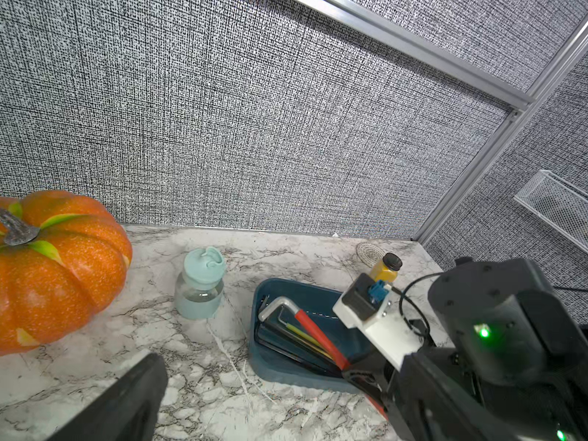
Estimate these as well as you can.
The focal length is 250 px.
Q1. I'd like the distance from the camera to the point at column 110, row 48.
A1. Roughly 0.376 m.

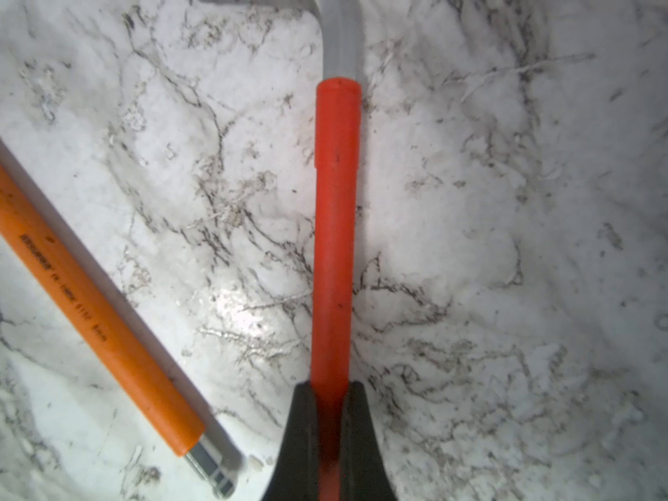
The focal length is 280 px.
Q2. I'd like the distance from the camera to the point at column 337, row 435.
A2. Roughly 0.090 m.

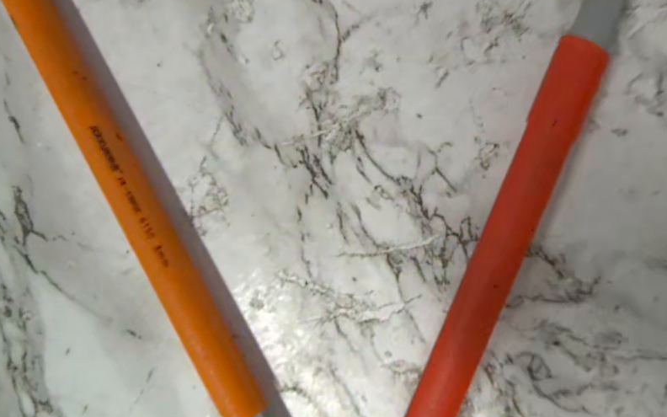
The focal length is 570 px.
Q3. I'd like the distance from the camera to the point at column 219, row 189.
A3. Roughly 0.177 m.

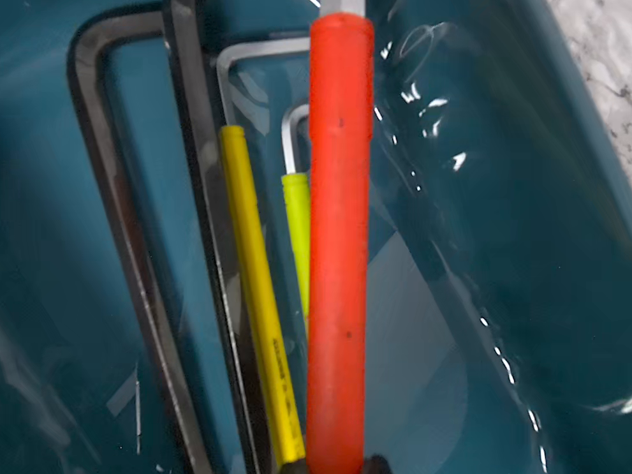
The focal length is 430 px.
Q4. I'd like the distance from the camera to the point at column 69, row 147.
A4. Roughly 0.128 m.

